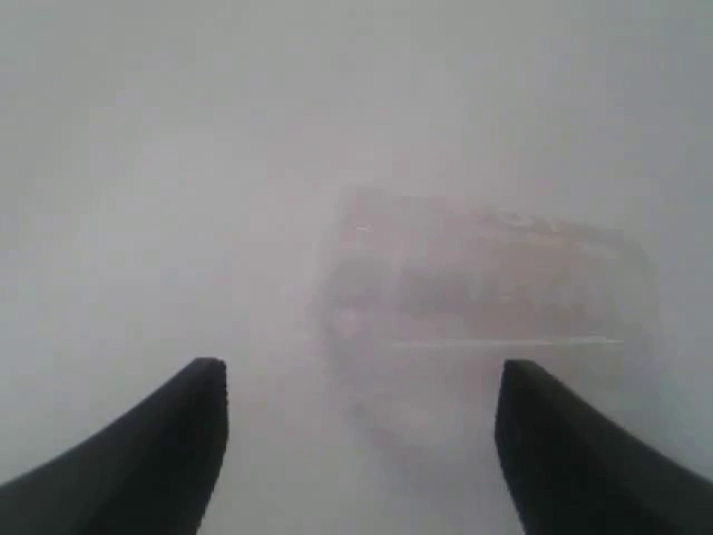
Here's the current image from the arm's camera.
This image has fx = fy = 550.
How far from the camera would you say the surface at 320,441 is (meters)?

0.287 meters

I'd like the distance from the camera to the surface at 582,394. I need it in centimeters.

33.0 centimeters

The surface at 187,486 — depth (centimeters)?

9.5 centimeters

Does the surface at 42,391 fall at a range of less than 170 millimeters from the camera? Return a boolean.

False

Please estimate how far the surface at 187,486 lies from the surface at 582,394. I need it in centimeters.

29.1 centimeters

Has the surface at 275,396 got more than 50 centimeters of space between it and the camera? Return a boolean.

False

